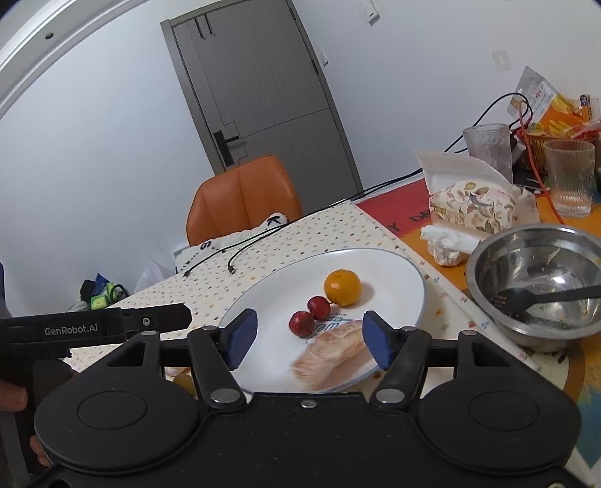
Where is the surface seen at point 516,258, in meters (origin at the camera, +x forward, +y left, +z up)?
(0.208, -0.191, -0.010)

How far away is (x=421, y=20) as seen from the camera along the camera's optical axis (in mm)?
615

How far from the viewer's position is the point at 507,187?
0.25 meters

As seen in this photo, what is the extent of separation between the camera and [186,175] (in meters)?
1.64

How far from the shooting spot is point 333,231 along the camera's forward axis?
0.51 m

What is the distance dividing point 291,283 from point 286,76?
1684mm

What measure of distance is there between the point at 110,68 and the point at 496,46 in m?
2.11

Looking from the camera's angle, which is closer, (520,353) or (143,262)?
(520,353)

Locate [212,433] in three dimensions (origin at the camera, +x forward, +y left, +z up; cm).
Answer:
(4.4, 1.9, -3.6)

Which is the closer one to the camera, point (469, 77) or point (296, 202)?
point (469, 77)

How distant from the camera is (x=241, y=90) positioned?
1534 mm

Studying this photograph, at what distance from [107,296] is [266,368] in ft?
6.25

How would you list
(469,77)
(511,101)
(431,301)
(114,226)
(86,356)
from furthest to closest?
(114,226) → (469,77) → (511,101) → (86,356) → (431,301)

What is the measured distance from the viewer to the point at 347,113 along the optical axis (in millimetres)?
1546

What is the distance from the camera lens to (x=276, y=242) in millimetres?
560

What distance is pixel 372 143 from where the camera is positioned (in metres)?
1.43

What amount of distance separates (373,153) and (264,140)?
26.99 inches

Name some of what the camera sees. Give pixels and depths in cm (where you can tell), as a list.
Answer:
- tangerine (342, 288): 27.9 cm
- pale pomelo segment (331, 350)
- white plate (394, 273): 27.2 cm
